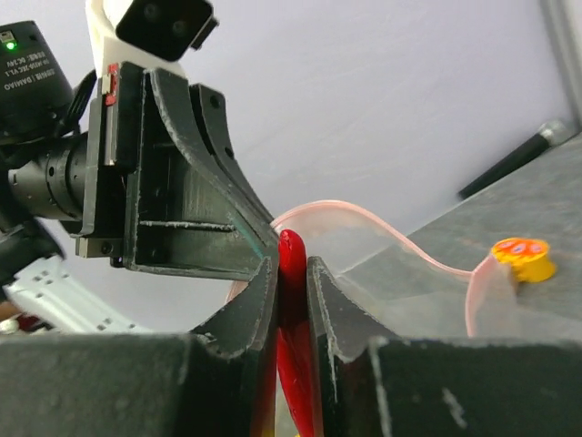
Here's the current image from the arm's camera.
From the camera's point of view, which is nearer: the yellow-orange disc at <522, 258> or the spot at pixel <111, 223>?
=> The spot at pixel <111, 223>.
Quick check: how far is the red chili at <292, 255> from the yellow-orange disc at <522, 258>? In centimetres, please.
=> 41.0 centimetres.
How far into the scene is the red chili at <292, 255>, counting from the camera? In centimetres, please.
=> 12.9 centimetres.
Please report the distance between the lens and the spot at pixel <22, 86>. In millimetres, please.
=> 217 millimetres.
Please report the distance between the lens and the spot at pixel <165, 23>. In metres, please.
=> 0.206 metres.
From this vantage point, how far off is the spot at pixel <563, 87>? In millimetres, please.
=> 712 millimetres.
